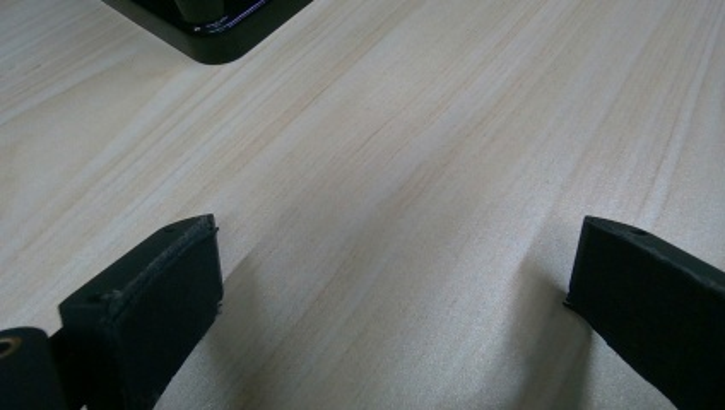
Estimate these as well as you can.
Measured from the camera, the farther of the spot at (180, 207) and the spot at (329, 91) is the spot at (329, 91).
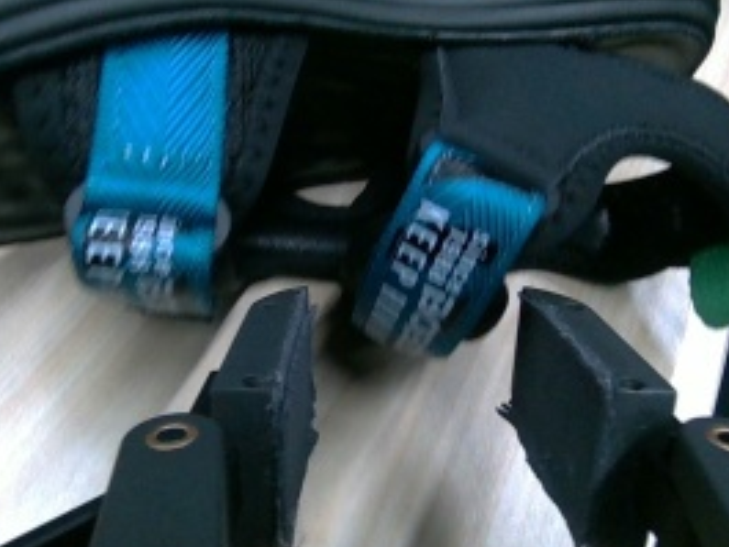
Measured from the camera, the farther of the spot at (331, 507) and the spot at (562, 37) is the spot at (331, 507).
